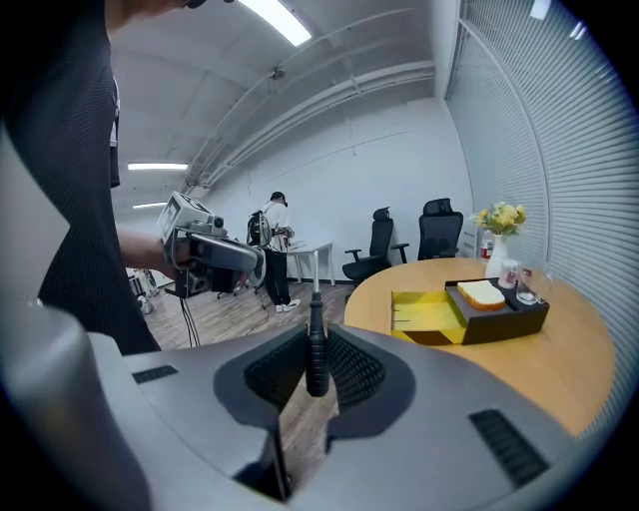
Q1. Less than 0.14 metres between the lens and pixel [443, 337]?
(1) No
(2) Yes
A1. (1)

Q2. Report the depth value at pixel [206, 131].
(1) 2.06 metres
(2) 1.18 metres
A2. (1)

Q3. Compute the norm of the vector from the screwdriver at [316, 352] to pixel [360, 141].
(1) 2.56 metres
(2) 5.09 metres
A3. (1)

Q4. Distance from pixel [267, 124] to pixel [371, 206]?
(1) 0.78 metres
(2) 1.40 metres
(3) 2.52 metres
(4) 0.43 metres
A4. (3)

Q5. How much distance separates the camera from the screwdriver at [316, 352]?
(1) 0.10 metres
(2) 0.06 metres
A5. (1)

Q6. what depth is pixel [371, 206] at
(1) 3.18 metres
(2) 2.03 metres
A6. (2)

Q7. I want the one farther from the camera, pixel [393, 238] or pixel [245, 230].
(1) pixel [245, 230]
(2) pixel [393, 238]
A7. (1)

